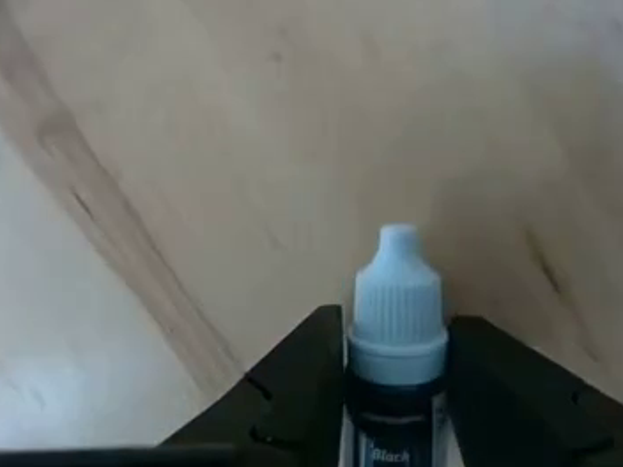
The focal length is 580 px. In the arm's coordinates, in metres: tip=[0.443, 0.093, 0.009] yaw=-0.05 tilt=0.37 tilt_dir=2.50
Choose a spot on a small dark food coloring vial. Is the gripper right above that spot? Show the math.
Small dark food coloring vial: pixel (397, 354)
Where the gripper would land: (402, 334)
Error right in the picture ≈ 0.003 m
Error up in the picture ≈ 0.003 m
Picture right, in the arm's axes = (cos(yaw), sin(yaw)) = (cos(-0.05), sin(-0.05)) = (0.999, -0.050)
Picture up, in the arm's axes = (-sin(yaw), cos(yaw)) = (0.050, 0.999)
Move = error right * picture right + error up * picture up = 0.003 * (0.999, -0.050) + 0.003 * (0.050, 0.999) = (0.003, 0.003) m
New position = tip + move = (0.443, 0.093) + (0.003, 0.003) = (0.446, 0.096) m
Length of the move = sqrt(0.003^2 + 0.003^2) = 0.004 m
Lined up (within 0.02 m)? 0.004 < 0.02, so yes
